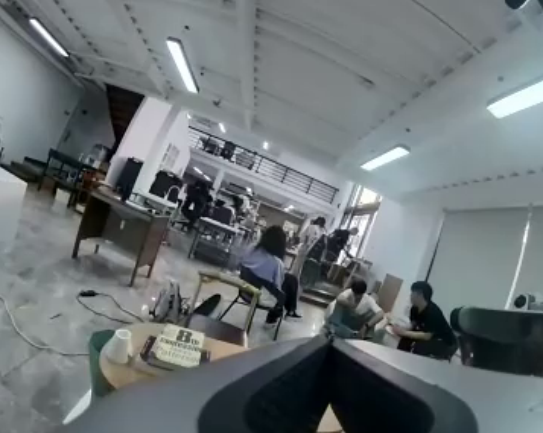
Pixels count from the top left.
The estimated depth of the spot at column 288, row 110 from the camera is 11.7 ft.
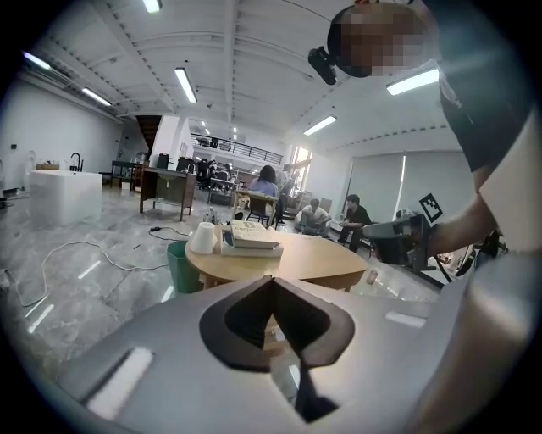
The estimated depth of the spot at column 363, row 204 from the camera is 10.7 ft.
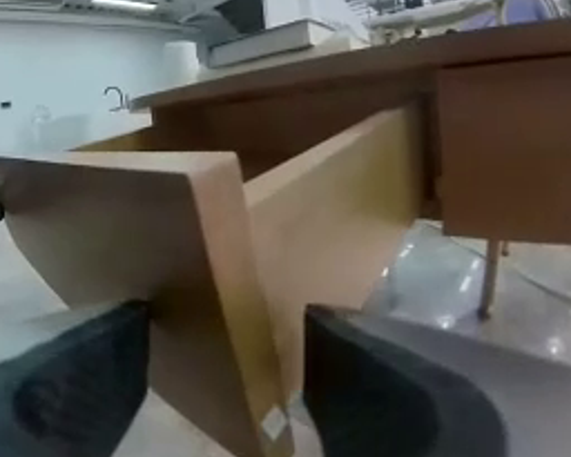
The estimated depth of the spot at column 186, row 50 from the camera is 1.6 ft.
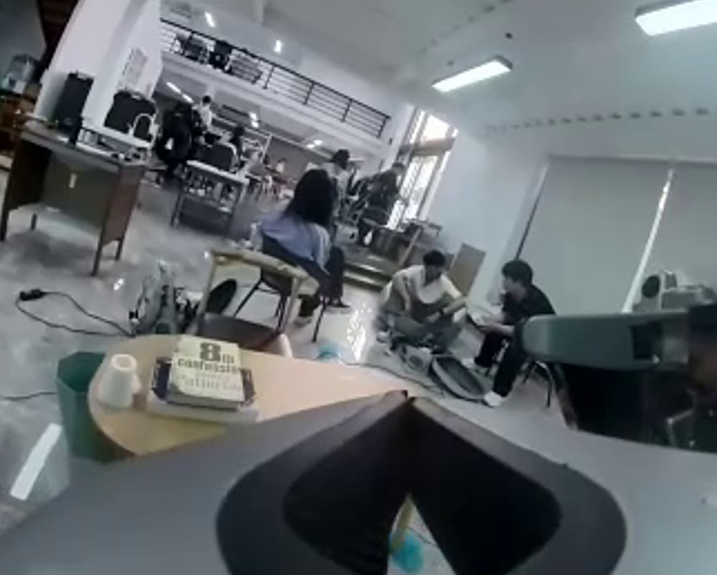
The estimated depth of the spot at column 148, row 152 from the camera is 13.1 ft.
